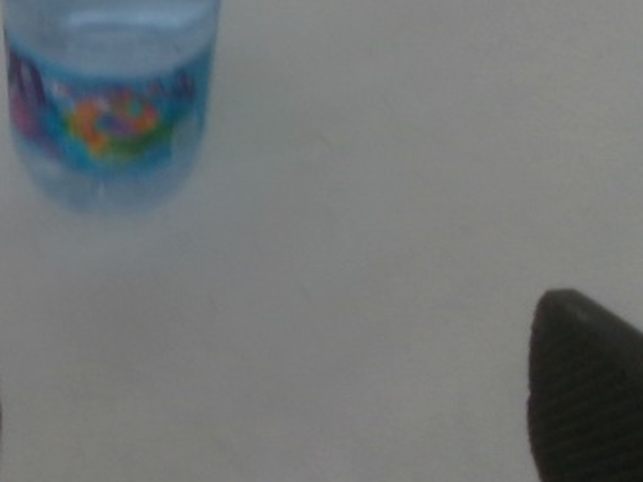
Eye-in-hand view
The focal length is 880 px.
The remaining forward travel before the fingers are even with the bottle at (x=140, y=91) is 0.15 m.
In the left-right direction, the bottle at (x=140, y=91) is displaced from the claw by 0.03 m to the left.
